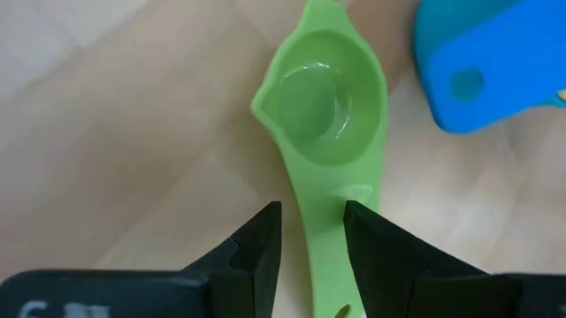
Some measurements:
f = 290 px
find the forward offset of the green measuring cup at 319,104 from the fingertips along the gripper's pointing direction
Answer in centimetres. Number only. 3.0
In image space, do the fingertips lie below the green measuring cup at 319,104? yes
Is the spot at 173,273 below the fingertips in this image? yes
